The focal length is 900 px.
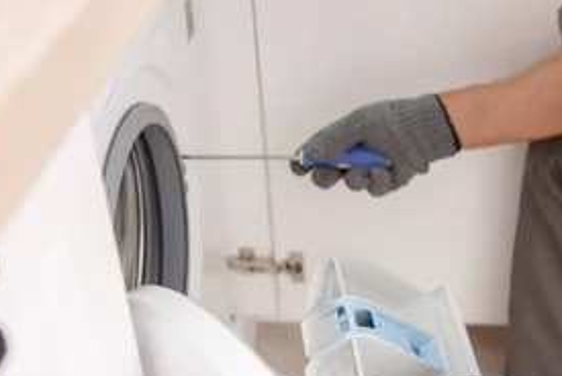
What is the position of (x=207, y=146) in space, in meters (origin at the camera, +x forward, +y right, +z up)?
(1.34, -0.11, 0.06)

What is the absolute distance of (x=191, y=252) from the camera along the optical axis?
3.92 feet

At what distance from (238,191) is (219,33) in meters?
0.28

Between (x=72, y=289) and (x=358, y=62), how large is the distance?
2.85ft

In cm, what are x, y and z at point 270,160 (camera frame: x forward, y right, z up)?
(144, -2, 4)

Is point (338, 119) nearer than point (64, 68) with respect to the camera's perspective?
No

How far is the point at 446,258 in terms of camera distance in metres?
1.52

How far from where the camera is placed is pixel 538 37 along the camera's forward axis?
49.8 inches

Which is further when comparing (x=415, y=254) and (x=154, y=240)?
(x=415, y=254)

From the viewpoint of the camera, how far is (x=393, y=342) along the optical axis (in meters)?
0.96

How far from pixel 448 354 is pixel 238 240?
0.58 m

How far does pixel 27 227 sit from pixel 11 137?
0.33ft

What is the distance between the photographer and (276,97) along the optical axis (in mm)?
1371

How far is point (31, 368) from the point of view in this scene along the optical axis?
0.47 m

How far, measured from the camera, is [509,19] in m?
1.25

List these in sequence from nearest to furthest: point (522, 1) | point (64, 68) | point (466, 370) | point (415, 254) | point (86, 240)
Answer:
point (64, 68)
point (86, 240)
point (466, 370)
point (522, 1)
point (415, 254)

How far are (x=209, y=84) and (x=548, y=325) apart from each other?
0.64 meters

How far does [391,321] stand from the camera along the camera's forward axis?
3.24 feet

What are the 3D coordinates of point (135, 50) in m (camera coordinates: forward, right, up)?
(0.90, -0.14, 0.13)

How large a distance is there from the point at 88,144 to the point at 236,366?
6.4 inches

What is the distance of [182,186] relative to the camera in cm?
113

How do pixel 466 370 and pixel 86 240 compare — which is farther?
pixel 466 370

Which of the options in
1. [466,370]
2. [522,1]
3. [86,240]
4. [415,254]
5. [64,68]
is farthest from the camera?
[415,254]
